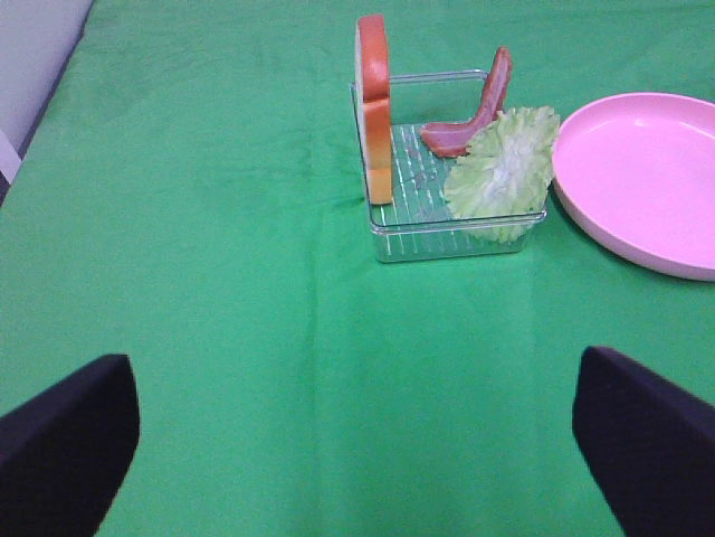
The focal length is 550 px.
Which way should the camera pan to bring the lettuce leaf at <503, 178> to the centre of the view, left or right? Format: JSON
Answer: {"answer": "right"}
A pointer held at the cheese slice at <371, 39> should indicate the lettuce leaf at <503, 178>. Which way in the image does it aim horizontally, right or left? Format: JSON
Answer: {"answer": "right"}
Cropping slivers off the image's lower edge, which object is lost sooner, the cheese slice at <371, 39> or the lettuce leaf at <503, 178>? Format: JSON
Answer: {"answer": "the lettuce leaf"}
